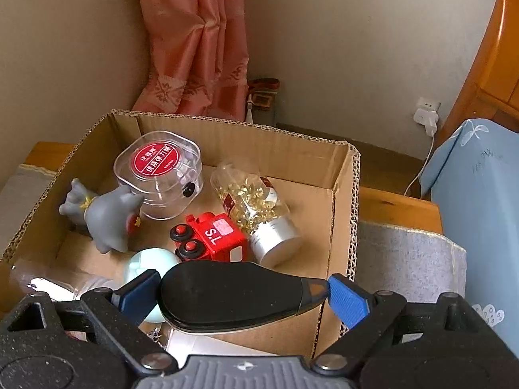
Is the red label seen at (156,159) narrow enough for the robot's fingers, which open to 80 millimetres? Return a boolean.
true
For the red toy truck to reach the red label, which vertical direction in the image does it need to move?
up
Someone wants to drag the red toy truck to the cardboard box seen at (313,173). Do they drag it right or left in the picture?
right
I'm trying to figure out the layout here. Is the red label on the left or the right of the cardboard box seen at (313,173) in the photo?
left
